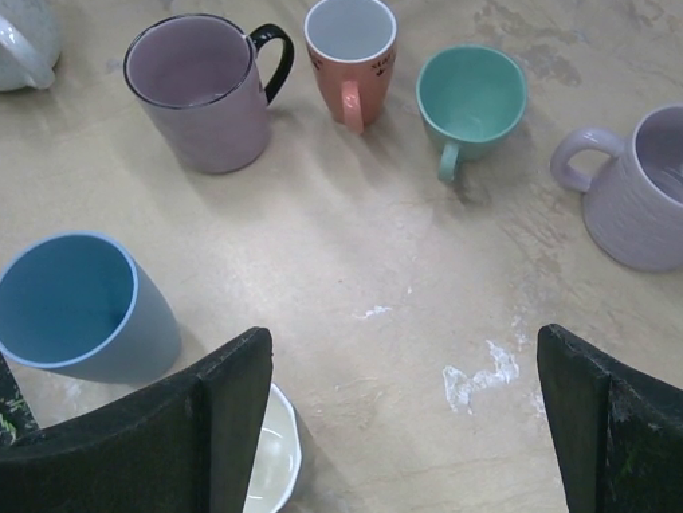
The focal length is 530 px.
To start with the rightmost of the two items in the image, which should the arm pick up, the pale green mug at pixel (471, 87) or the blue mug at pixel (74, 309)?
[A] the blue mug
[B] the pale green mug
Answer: [B]
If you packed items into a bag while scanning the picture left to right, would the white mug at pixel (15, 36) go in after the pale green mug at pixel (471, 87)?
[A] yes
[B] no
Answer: [B]
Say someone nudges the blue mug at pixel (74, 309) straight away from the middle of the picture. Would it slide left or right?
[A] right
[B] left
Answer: [B]
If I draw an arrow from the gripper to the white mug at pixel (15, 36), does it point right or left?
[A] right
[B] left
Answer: [B]
